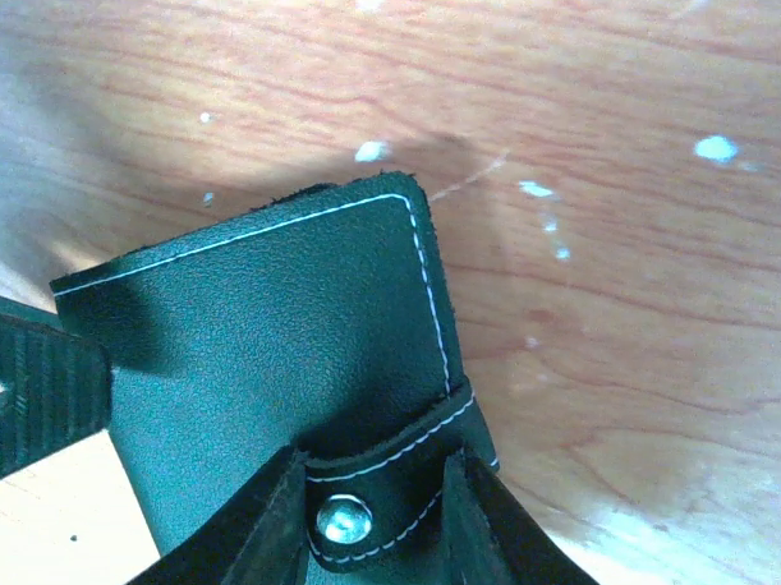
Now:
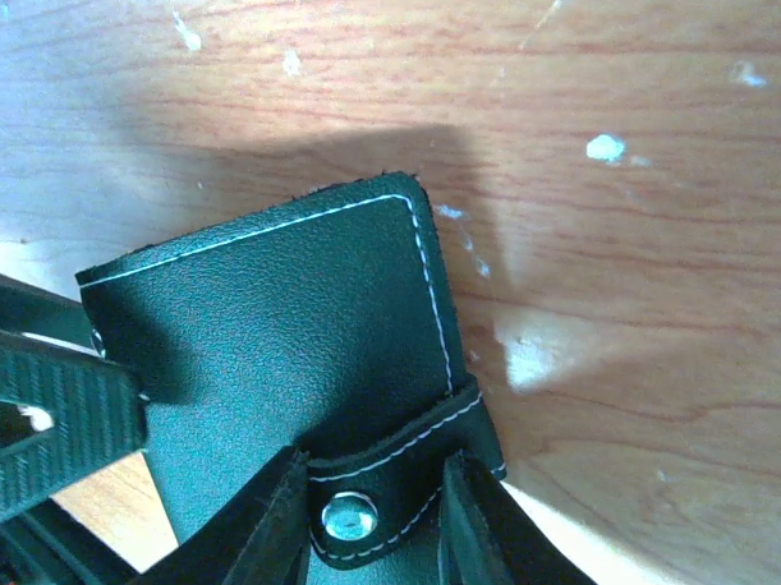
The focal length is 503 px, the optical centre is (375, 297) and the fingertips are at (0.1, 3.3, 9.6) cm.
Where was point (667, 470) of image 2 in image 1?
[710, 461]
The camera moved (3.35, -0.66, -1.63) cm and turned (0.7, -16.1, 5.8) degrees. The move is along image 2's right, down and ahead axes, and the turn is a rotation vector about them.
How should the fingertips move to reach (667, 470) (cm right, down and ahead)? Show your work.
Same point in image 1: (710, 461)
Lens distortion: small
With the camera's turn undone = (710, 461) rotated by (-0.7, 16.1, -5.8) degrees = (994, 464)
Disparity in x = 994 − 667 = 327 px
Pixels from centre = 994 − 375 = 619 px
Depth = (focal length × move right − pixels from centre × move ahead) / disparity = (503 × 3.35 − 619 × (-1.63)) / 327 = (1685.05 − (-1008.97)) / 327 = 2694.02 / 327 = 8.2 cm
Right of the camera = (x − centre x) × depth / focal length = (667 − 375) × 8.2 / 503 = 4.8 cm
Down from the camera = (y − centre y) × depth / focal length = (470 − 297) × 8.2 / 503 = 2.8 cm
Offset = (right, down, depth) − fingertips = (4.8, 2.8, 8.2) − (0.1, 3.3, 9.6) = (4.7, -0.5, -1.4) cm
Between the fingers? maybe
